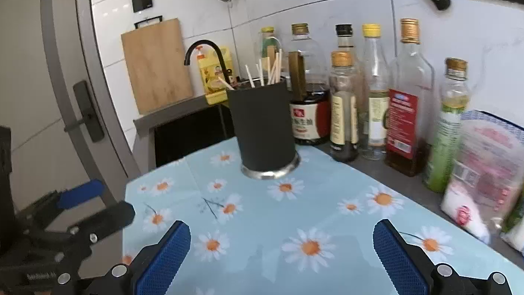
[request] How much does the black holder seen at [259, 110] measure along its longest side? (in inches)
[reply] 7.4in
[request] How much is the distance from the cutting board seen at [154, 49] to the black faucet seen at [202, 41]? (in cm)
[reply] 23.4cm
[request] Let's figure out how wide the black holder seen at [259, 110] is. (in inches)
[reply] 3.9in
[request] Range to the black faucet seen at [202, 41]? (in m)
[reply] 0.707m
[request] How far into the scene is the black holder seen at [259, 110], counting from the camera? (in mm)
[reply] 354mm
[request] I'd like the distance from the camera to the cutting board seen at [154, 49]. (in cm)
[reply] 75.0cm
